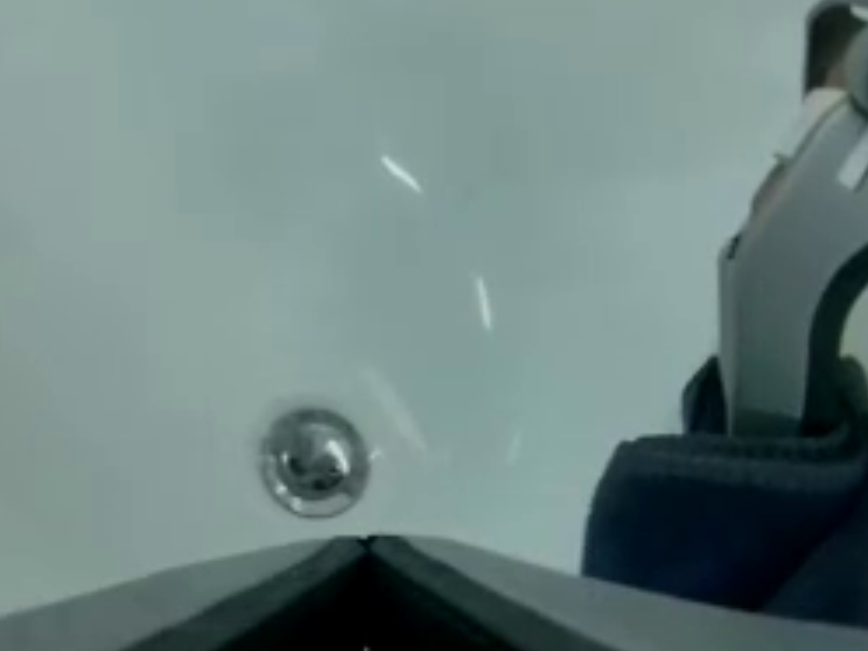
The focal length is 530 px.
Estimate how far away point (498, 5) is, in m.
0.34
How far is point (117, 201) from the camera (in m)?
0.35
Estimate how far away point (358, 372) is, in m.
0.34
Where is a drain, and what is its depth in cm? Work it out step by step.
Position in the image: (309, 463)
Opposite edges: (260, 462), (369, 462)
Apparent size = 369 - 260 = 109 px
Actual size ~ 6.8 cm
Distance from the camera = focal length * actual size / apparent size = 530 * 6.8 / 109 = 33.1 cm
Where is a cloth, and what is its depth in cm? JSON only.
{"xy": [754, 533], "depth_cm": 8.7}
